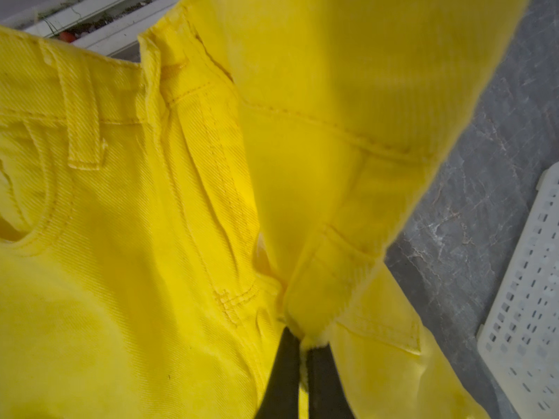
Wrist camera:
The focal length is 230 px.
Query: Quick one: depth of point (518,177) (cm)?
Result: 20.1 centimetres
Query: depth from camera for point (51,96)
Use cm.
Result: 12.5 centimetres
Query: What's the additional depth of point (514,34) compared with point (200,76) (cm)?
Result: 4.3 centimetres
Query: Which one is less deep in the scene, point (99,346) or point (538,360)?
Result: point (99,346)
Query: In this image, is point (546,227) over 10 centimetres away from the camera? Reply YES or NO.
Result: YES
